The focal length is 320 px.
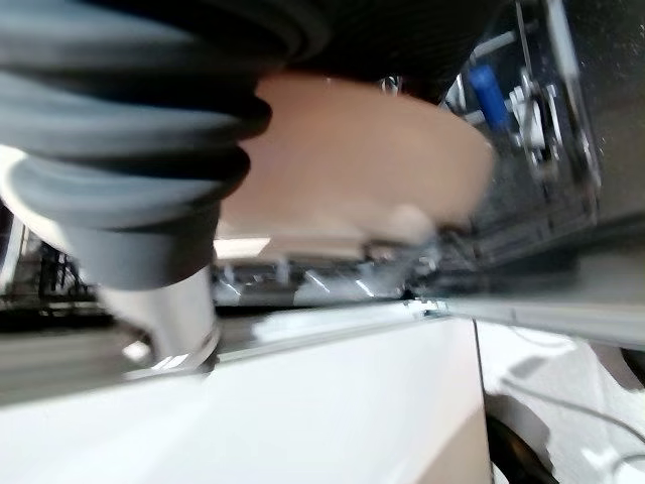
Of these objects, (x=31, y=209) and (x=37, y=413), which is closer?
(x=31, y=209)

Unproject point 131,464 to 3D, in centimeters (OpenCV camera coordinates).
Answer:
(-7.7, 9.0, 13.9)

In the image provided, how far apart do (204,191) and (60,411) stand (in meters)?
0.128

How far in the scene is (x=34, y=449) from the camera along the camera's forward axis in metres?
0.122

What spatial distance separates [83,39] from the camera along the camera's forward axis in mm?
42

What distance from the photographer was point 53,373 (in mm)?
136

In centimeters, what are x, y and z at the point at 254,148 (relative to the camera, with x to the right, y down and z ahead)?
(-1.8, -3.6, 10.6)

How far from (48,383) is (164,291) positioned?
0.299 ft

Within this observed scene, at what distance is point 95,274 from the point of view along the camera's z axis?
77mm

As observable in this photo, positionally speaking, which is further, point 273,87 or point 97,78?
point 273,87

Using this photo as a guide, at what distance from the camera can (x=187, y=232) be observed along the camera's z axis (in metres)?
0.073

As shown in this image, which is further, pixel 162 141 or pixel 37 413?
pixel 37 413

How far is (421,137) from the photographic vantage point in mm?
114

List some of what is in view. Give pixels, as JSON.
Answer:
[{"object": "plate", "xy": [363, 162]}]

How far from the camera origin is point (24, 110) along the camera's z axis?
0.049 m

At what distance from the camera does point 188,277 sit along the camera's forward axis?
8.4 centimetres

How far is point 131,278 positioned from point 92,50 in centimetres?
5.0
